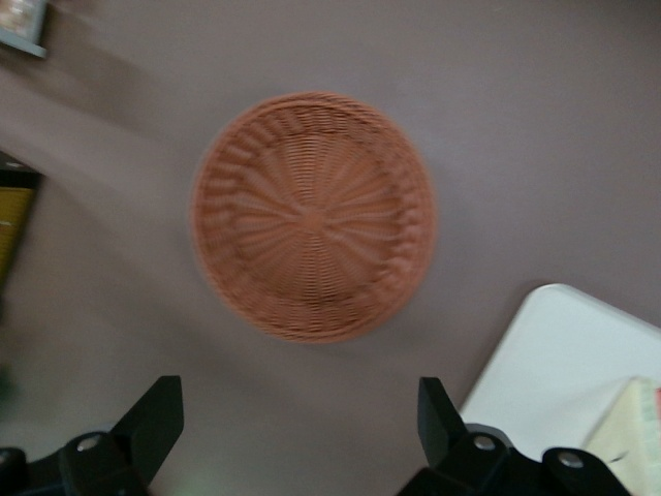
please estimate depth for the tray at <553, 352>
Answer: Its depth is about 498 mm.
What distance is the basket at <312, 216> from the camera at?
Answer: I'd estimate 509 mm.
Camera-to-spot at <474, 425> range?
Answer: Maybe 516 mm.
Report the depth value at the spot at <533, 234>.
Answer: It's 487 mm away.
Could you estimate how far the spot at <8, 222> is from the camera?
Answer: Estimated at 549 mm.
which of the spot at <430, 429> and the spot at <489, 241> does the camera see from farther away
Answer: The spot at <489, 241> is further.
I'd like the distance from the camera to the spot at <224, 454>.
Answer: 583 mm.
